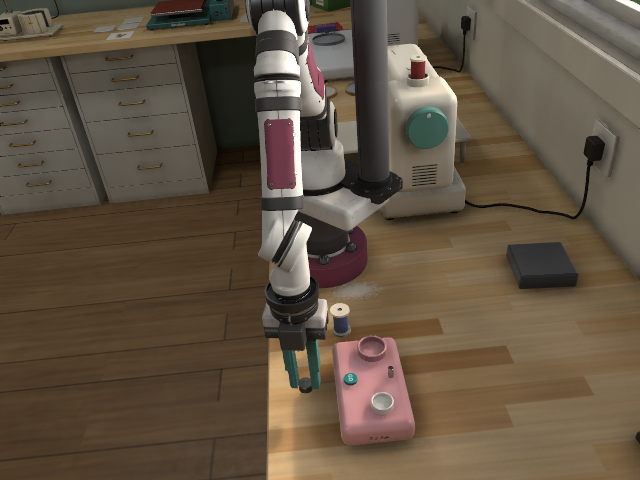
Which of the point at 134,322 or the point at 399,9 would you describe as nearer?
the point at 399,9

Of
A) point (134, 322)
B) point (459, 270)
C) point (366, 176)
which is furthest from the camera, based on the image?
point (134, 322)

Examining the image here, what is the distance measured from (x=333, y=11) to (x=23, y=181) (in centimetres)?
184.4

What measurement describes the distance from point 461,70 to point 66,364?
5.894 ft

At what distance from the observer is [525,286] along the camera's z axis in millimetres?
1022

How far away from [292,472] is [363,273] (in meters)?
0.43

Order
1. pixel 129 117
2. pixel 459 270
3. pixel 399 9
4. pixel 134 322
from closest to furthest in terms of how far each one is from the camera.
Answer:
pixel 459 270 < pixel 399 9 < pixel 134 322 < pixel 129 117

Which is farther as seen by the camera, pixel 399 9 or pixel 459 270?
pixel 399 9

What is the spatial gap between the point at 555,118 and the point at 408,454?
86.9 cm

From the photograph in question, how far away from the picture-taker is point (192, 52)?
123.19 inches

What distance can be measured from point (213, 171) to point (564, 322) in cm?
271.3

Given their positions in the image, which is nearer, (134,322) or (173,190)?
(134,322)

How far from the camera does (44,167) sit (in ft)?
9.99

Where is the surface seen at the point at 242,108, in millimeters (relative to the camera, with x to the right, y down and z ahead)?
(-470, -797, 3515)

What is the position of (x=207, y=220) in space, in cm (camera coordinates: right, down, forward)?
(-57.6, -10.0, 296.8)

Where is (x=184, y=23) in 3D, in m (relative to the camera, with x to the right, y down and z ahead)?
(-0.630, -1.007, 2.698)

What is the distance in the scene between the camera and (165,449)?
73.14 inches

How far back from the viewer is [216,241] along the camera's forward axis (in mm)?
2804

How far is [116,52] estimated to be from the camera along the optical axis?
2.73m

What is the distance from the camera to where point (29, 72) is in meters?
2.76

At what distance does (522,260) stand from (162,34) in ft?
7.09

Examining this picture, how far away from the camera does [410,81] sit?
1130 mm

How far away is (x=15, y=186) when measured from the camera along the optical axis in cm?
309.7
